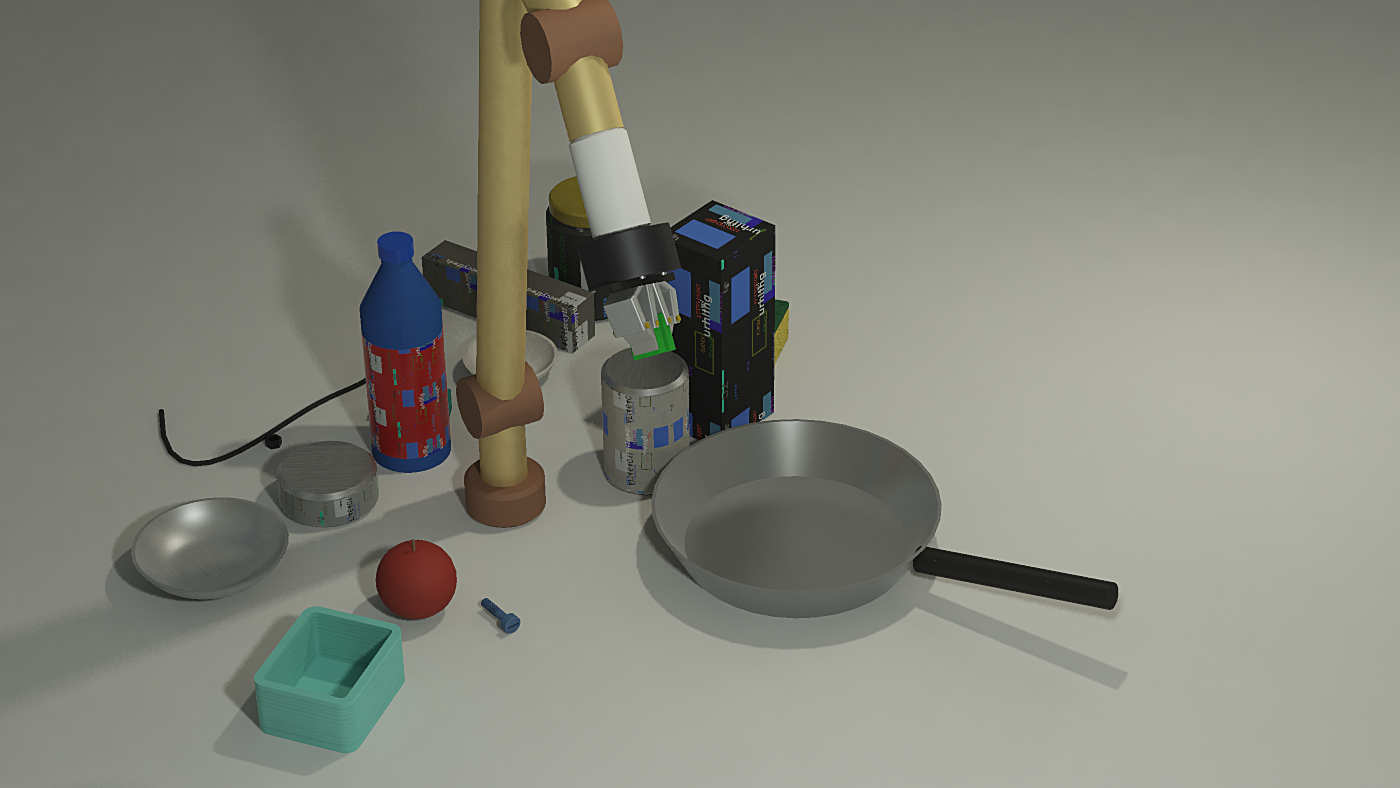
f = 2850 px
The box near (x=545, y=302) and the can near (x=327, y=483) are 1.0 ft apart.
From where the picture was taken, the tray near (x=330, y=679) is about 7.3 ft away.
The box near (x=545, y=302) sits 8.5 ft from the camera.
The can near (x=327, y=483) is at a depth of 7.9 ft.
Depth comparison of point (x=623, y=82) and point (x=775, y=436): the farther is point (x=623, y=82).
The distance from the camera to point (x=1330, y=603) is 7.6 ft.
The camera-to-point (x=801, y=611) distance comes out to 7.5 ft.
